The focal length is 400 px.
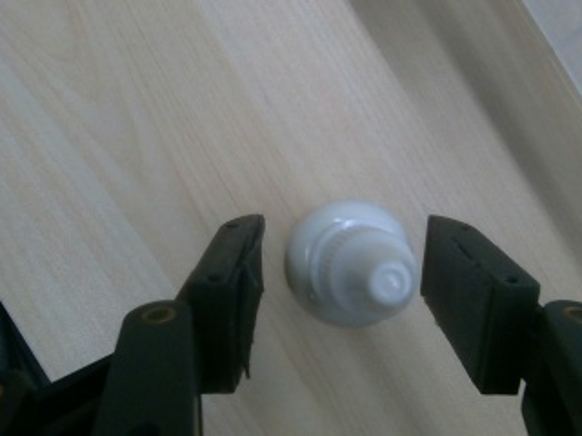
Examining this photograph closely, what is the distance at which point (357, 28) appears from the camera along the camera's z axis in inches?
5.63

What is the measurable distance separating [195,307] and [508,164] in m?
0.127

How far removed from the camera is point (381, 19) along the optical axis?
14.3cm

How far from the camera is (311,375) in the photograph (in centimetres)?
14.1

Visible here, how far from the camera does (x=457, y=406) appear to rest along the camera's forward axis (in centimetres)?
14.3

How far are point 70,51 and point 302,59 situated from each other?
0.081 m

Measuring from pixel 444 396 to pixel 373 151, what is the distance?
9.4 centimetres

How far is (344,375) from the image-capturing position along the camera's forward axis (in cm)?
14.2

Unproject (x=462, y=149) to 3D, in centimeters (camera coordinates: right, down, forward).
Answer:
(6.4, -2.5, 14.4)

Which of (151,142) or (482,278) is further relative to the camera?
(151,142)

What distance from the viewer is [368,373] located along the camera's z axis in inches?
5.59

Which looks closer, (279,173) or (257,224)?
(257,224)

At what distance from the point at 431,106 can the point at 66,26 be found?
13.3 cm

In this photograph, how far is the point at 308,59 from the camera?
142 millimetres

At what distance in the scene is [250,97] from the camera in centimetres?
14.2

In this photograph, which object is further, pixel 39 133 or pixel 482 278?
pixel 39 133

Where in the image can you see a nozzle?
(355,267)

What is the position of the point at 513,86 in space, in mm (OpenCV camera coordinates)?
(84, -50, 144)
